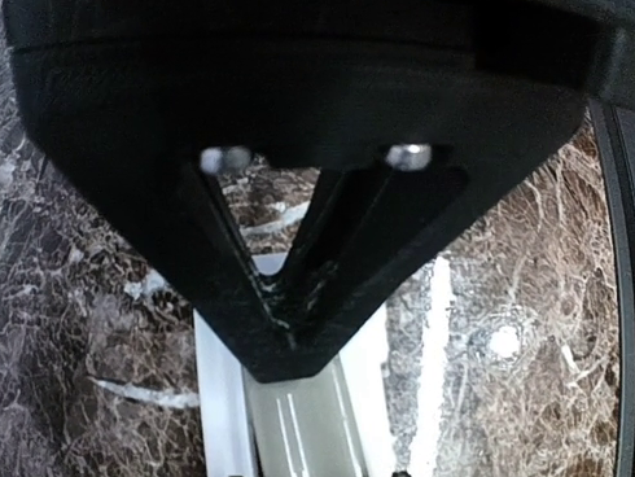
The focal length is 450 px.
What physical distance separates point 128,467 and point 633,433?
176 mm

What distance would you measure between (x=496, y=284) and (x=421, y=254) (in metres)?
0.089

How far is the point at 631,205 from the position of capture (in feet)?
0.549

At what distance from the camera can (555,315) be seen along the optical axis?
5.60 inches

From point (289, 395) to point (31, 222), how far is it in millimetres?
110

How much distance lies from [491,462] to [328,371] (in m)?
0.067

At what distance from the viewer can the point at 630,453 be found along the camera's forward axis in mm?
124

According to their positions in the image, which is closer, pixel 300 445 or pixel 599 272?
pixel 300 445

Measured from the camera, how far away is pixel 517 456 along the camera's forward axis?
0.122 metres

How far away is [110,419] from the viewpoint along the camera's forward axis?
114 mm

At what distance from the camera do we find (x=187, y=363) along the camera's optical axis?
12.4 cm

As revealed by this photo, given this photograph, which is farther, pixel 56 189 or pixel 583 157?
pixel 583 157

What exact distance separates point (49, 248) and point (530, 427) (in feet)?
0.564

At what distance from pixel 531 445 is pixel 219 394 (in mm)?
101

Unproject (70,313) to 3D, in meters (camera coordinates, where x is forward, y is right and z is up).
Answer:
(0.125, -0.078, -0.023)

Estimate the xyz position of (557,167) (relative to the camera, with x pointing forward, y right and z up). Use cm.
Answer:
(16.9, 10.2, 3.1)

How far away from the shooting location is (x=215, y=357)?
12.4cm

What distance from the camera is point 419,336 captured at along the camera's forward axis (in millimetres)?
134

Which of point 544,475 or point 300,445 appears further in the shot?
point 544,475

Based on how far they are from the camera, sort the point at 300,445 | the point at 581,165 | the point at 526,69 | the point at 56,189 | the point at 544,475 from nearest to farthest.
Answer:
1. the point at 526,69
2. the point at 300,445
3. the point at 544,475
4. the point at 56,189
5. the point at 581,165

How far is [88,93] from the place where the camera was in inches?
1.34

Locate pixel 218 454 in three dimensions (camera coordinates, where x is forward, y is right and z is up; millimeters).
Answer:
(113, -28, -61)

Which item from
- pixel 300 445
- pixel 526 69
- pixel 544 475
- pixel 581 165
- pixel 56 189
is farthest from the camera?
pixel 581 165
